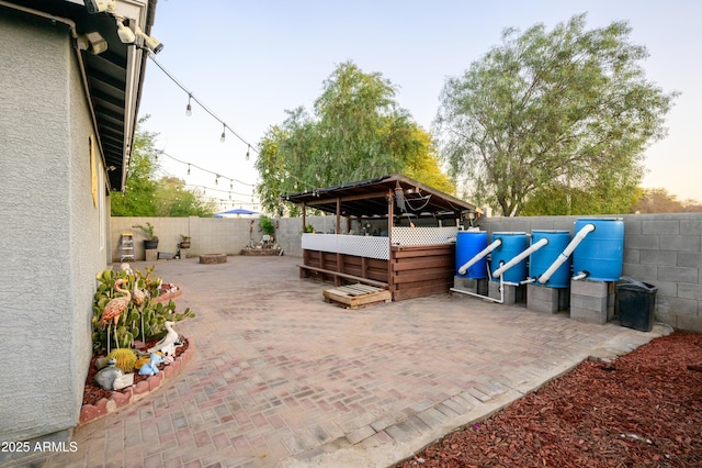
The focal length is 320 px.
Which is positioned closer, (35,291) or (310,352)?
(35,291)

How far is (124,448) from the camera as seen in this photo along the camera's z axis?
2.04m

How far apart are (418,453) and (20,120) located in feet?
10.4

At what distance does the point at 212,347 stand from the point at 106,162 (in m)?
5.40

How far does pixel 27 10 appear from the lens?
184cm

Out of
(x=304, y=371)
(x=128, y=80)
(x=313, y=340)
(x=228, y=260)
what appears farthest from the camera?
(x=228, y=260)

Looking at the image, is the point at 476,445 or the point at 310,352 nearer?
the point at 476,445

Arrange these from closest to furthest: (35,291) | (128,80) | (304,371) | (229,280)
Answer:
(35,291) < (128,80) < (304,371) < (229,280)

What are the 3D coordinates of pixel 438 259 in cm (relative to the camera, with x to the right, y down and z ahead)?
(188, 55, 697)

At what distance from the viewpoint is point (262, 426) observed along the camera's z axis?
2.28 metres

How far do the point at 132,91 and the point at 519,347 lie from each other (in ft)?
15.3

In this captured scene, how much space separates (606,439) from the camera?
2135 millimetres

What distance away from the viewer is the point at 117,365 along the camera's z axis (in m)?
2.83

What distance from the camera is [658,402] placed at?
258 cm

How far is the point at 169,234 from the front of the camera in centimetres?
1415

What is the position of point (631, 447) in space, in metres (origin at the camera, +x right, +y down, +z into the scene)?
(1.78, 1.35, 2.05)

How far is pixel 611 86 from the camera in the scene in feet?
41.6

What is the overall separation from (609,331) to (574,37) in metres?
13.8

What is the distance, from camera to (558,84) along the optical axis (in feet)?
43.3

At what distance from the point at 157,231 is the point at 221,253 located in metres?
2.91

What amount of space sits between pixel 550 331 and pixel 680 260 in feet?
6.71

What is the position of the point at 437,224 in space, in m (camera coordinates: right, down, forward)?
(2.26, -0.24, 8.51)

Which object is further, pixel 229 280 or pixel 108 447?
pixel 229 280
